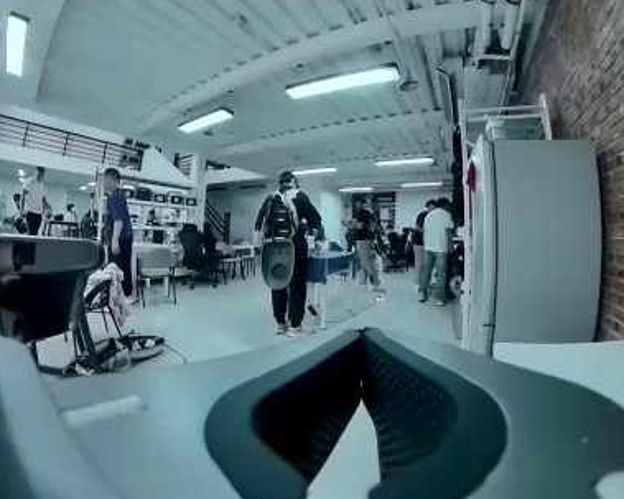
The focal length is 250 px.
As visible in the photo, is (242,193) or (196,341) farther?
(242,193)

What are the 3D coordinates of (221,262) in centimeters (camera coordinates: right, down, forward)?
(-181.3, 28.5, 504.8)

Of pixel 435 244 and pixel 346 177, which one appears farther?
pixel 346 177

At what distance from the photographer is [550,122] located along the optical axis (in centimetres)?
105.0

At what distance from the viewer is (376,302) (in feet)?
11.701

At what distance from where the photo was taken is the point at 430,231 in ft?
10.596

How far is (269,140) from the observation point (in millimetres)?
4492

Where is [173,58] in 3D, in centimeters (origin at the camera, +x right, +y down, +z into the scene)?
(-170.8, -206.9, 225.7)

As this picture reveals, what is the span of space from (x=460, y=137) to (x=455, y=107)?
4.856 feet

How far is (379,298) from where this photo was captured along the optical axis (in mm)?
3695

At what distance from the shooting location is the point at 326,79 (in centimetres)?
201.6

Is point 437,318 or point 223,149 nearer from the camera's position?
point 437,318

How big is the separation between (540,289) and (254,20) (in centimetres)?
284.9

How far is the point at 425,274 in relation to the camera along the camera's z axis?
3377 millimetres

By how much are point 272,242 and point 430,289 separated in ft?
8.411

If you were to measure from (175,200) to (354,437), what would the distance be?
4801 mm

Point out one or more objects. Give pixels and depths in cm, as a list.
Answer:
- white cabinet (539,241): 75.7 cm

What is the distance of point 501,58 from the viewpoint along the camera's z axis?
1219 millimetres
